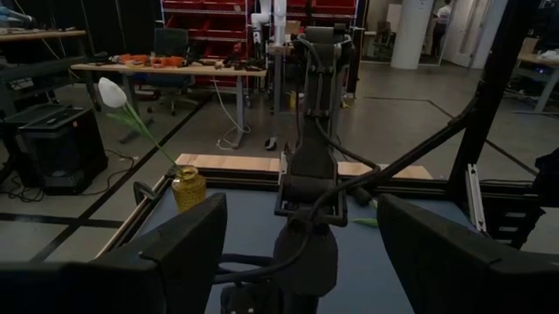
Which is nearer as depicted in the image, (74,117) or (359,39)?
(74,117)

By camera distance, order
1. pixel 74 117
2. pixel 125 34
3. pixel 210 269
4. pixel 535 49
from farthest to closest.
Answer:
1. pixel 535 49
2. pixel 125 34
3. pixel 74 117
4. pixel 210 269

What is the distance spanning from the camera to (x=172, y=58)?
8.857ft

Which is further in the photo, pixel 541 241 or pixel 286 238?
pixel 541 241

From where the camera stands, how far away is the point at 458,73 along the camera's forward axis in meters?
5.563

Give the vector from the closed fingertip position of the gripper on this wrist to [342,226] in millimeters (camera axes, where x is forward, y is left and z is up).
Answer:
(191, -55, -52)

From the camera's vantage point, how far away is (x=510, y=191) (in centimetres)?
72.0

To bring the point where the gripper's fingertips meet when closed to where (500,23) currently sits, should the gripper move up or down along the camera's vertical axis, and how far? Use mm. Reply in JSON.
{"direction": "up", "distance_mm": 281}

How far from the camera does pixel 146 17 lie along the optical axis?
3550mm

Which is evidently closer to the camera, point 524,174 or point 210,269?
point 210,269

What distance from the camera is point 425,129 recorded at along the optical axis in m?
3.335

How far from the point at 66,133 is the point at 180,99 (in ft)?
6.510

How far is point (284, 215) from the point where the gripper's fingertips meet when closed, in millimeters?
207

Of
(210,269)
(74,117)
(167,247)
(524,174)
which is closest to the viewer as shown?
(167,247)

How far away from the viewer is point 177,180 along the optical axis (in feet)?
1.959

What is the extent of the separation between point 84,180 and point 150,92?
7.739 feet

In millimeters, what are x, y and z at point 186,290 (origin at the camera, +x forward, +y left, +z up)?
(70, 24, -33)

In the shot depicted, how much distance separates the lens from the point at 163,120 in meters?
3.487

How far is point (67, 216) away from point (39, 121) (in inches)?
27.61

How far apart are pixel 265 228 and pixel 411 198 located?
38.0 cm

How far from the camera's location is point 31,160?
200.8cm

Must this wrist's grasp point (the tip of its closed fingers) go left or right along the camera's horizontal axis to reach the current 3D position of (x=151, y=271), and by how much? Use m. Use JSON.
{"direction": "left", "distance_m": 0.036}

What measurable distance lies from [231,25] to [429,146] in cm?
352.6

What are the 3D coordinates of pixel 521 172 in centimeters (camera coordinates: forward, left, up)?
(254.9, -219.3, -11.5)

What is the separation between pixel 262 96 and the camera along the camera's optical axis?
12.761ft

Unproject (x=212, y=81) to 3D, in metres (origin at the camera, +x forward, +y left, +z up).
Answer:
(3.836, 0.932, 1.062)

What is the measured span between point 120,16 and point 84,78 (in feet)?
3.091
